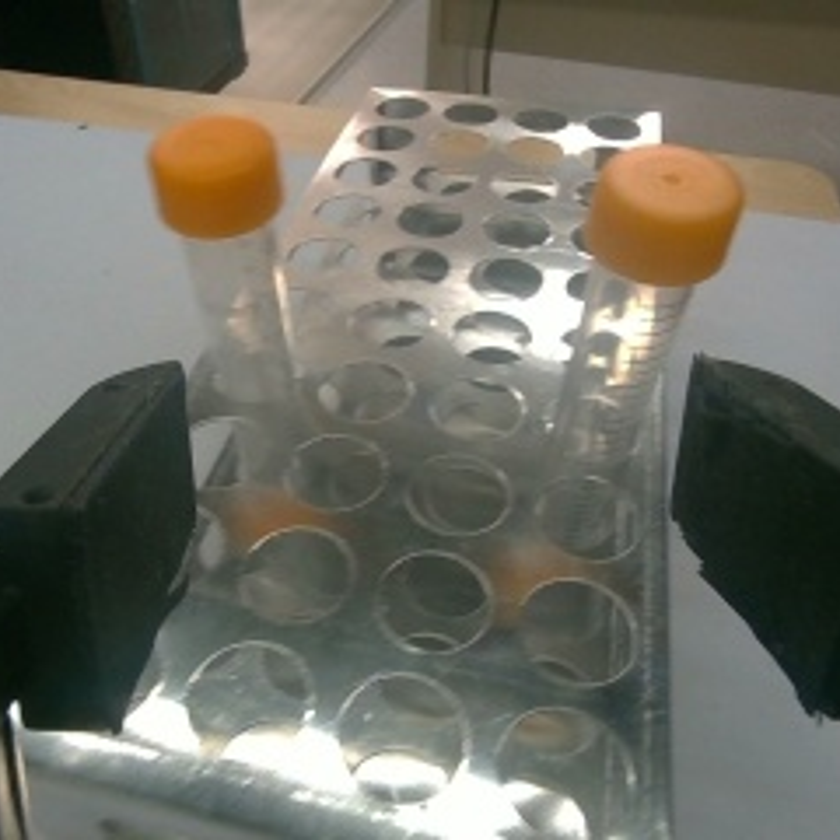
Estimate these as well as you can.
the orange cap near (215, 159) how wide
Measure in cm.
About 2 centimetres.

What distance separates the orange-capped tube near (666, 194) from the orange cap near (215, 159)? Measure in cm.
Around 7 centimetres.

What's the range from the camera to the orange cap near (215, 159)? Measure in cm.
The camera is 12 centimetres from the orange cap near (215, 159).

